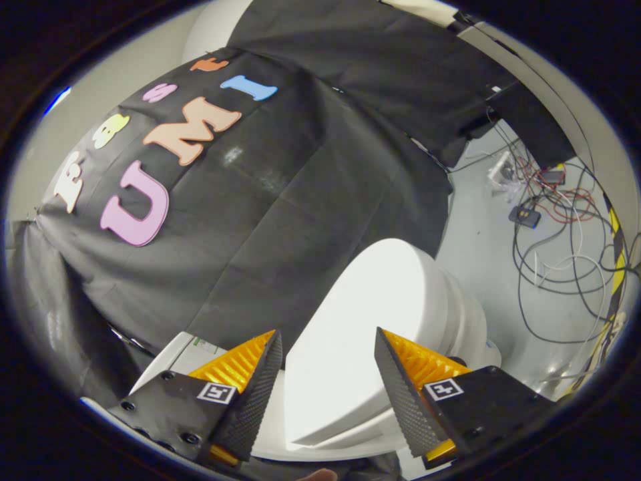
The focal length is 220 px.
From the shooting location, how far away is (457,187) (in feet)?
3.23

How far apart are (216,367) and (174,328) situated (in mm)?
701

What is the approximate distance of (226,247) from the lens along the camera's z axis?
26.20 inches

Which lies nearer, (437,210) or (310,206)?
(310,206)

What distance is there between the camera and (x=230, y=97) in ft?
2.29

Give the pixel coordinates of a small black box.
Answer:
(524, 215)

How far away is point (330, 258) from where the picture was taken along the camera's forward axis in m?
0.75

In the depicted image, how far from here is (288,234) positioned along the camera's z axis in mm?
724

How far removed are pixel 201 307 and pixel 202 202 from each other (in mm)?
399

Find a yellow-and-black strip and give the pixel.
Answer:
[616, 246]

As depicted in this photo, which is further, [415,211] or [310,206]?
[415,211]

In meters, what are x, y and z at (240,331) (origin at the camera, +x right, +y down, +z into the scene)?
(-0.265, 0.335, 0.625)

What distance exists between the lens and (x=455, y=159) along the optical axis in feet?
3.33

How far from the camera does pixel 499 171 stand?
0.63m

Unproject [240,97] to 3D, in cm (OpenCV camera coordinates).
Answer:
(-36.2, -72.0, 71.2)

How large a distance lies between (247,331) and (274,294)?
17.4 centimetres

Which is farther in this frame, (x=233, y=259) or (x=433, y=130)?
(x=433, y=130)

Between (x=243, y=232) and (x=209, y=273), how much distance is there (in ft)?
0.63

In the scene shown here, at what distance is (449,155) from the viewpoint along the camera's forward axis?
1.01 meters
